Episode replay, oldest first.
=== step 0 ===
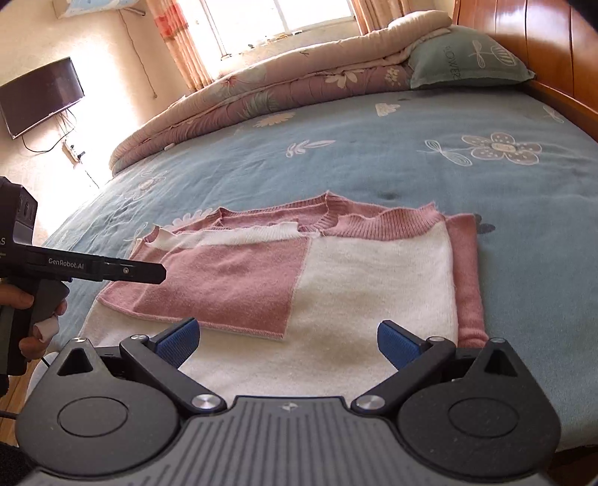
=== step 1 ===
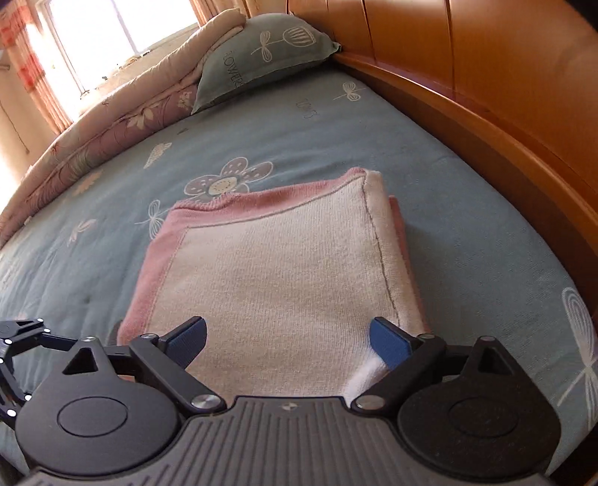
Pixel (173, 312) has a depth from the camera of 18 cm.
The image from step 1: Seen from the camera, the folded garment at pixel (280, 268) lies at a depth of 19 cm.
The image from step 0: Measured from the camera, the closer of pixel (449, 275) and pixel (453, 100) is pixel (449, 275).
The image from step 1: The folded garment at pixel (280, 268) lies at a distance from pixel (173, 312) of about 8 cm.
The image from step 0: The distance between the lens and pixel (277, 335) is 23 cm.
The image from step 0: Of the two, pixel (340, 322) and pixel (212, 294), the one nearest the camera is pixel (340, 322).
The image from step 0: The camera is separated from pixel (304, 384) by 19 cm.
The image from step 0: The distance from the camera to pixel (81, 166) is 159 cm.
